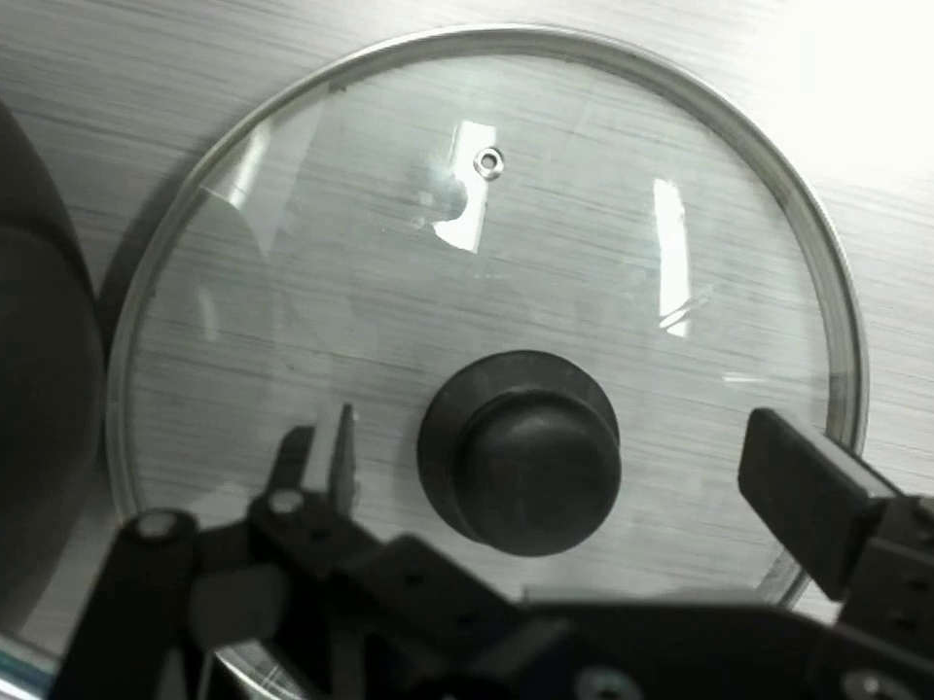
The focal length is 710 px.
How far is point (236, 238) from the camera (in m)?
0.225
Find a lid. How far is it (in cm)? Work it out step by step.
Location: (494, 246)
Edges: (155, 233), (865, 381)
Apparent span = √((865 - 155)² + (381 - 233)²) = 725 px
Physical span ≈ 24.4 cm
Depth = focal length × physical span / apparent span = 710 × 24.4 / 725 = 23.9 cm
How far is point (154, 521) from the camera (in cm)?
10.6
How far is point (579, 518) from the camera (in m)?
0.198
